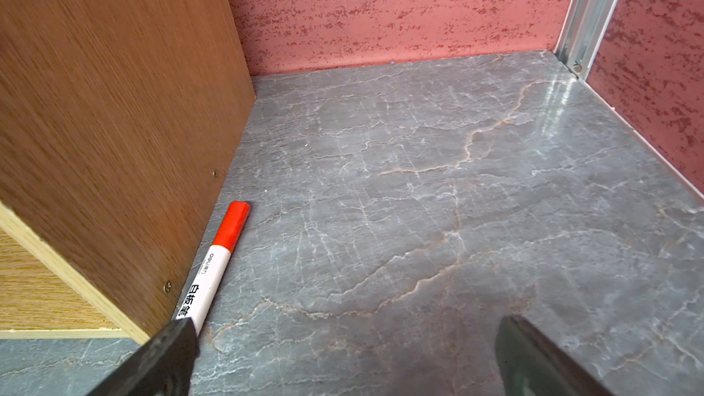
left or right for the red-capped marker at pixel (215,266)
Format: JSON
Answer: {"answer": "left"}
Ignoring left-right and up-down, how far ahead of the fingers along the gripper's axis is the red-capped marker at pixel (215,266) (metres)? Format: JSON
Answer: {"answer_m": 0.098}
